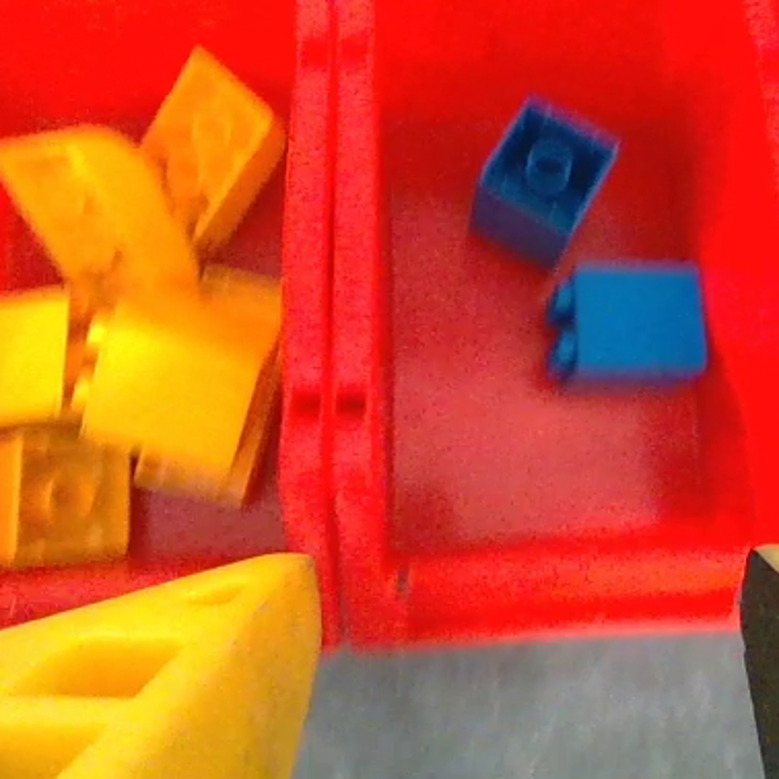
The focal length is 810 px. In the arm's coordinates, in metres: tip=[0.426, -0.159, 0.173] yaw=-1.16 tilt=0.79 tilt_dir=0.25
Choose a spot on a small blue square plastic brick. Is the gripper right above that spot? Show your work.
Small blue square plastic brick: at (540, 182)
Going straight down, the gripper lands at: (451, 578)
Error right in the picture ≈ 0.024 m
Error up in the picture ≈ 0.111 m
Picture right, in the arm's axes = (cos(yaw), sin(yaw)) = (cos(-1.16), sin(-1.16)) = (0.399, -0.917)
Picture up, in the arm's axes = (-sin(yaw), cos(yaw)) = (0.917, 0.399)
Move = error right * picture right + error up * picture up = 0.024 * (0.399, -0.917) + 0.111 * (0.917, 0.399) = (0.111, 0.022) m
Goal = tip + move = (0.426, -0.159) + (0.111, 0.022) = (0.537, -0.137) m
Distance to move = sqrt(0.111^2 + 0.022^2) = 0.113 m
Lined up (within 0.02 m)? 0.113 >= 0.02, so no
